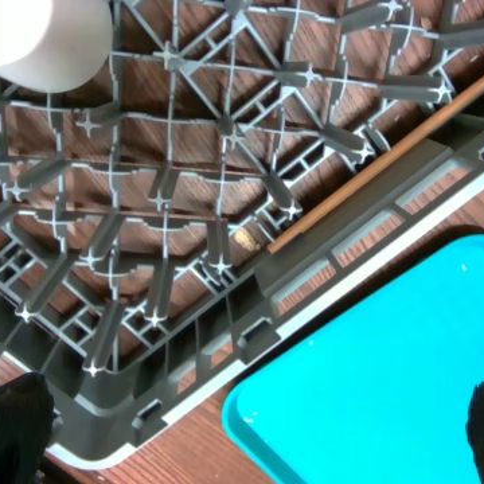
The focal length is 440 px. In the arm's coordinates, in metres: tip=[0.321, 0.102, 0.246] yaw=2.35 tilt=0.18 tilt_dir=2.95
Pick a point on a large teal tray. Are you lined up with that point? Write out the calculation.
Large teal tray: pixel (437, 377)
Going straight down, the gripper lands at: (212, 177)
Offset right in the picture ≈ 0.216 m
Offset up in the picture ≈ -0.206 m
Picture right, in the arm's axes = (cos(yaw), sin(yaw)) = (cos(2.35), sin(2.35)) = (-0.703, 0.711)
Picture up, in the arm's axes = (-sin(yaw), cos(yaw)) = (-0.711, -0.703)
Move = offset right × picture right + offset up × picture up = 0.216 × (-0.703, 0.711) + (-0.206) × (-0.711, -0.703) = (-0.005, 0.298) m
Target = tip + move = (0.321, 0.102) + (-0.005, 0.298) = (0.316, 0.400) m
Length of the move = √((-0.005)² + 0.298²) = 0.298 m
Lined up (within 0.02 m)? 0.298 ≥ 0.02, so no
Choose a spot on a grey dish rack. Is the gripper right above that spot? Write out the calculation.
Grey dish rack: pixel (233, 202)
Going straight down, the gripper lands at: (212, 177)
Offset right in the picture ≈ 0.016 m
Offset up in the picture ≈ -0.022 m
Picture right, in the arm's axes = (cos(yaw), sin(yaw)) = (cos(2.35), sin(2.35)) = (-0.703, 0.711)
Picture up, in the arm's axes = (-sin(yaw), cos(yaw)) = (-0.711, -0.703)
Move = offset right × picture right + offset up × picture up = 0.016 × (-0.703, 0.711) + (-0.022) × (-0.711, -0.703) = (0.004, 0.027) m
Target = tip + move = (0.321, 0.102) + (0.004, 0.027) = (0.325, 0.129) m
Length of the move = √(0.004² + 0.027²) = 0.027 m
Lined up (within 0.02 m)? 0.027 ≥ 0.02, so no
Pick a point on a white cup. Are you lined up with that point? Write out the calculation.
White cup: pixel (19, 32)
Going straight down, the gripper lands at: (212, 177)
Offset right in the picture ≈ -0.080 m
Offset up in the picture ≈ 0.084 m
Picture right, in the arm's axes = (cos(yaw), sin(yaw)) = (cos(2.35), sin(2.35)) = (-0.703, 0.711)
Picture up, in the arm's axes = (-sin(yaw), cos(yaw)) = (-0.711, -0.703)
Move = offset right × picture right + offset up × picture up = -0.080 × (-0.703, 0.711) + 0.084 × (-0.711, -0.703) = (-0.003, -0.116) m
Target = tip + move = (0.321, 0.102) + (-0.003, -0.116) = (0.318, -0.014) m
Length of the move = √((-0.003)² + (-0.116)²) = 0.116 m
Lined up (within 0.02 m)? 0.116 ≥ 0.02, so no
